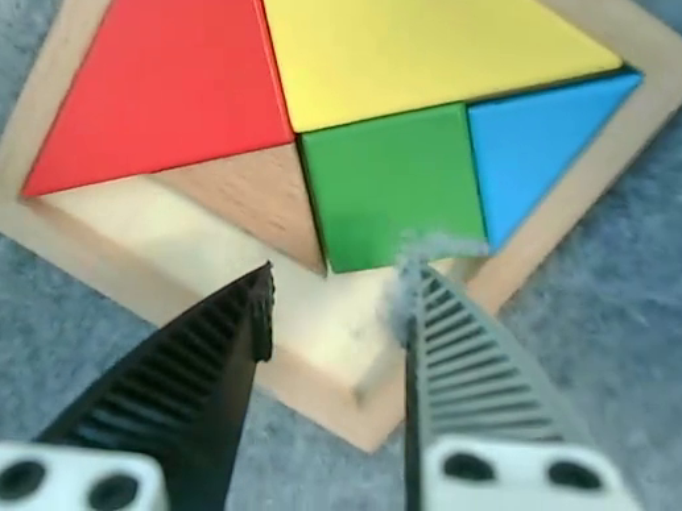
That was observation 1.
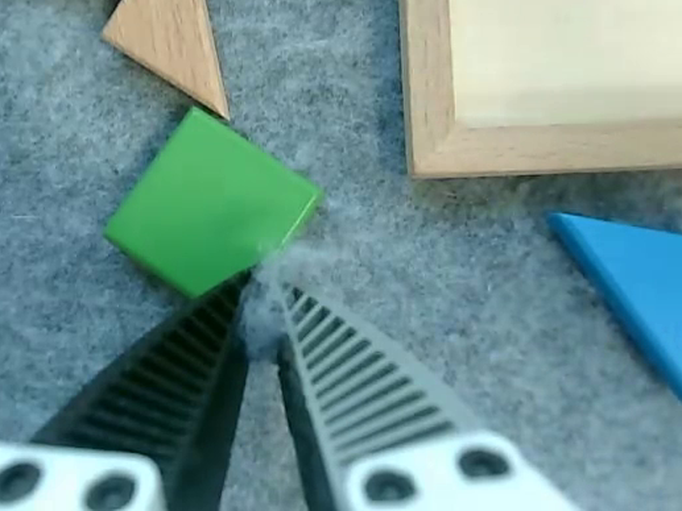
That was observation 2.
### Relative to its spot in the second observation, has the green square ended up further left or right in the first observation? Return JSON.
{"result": "right"}

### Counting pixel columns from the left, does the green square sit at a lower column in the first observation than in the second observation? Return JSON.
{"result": "no"}

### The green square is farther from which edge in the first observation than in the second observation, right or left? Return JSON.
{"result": "left"}

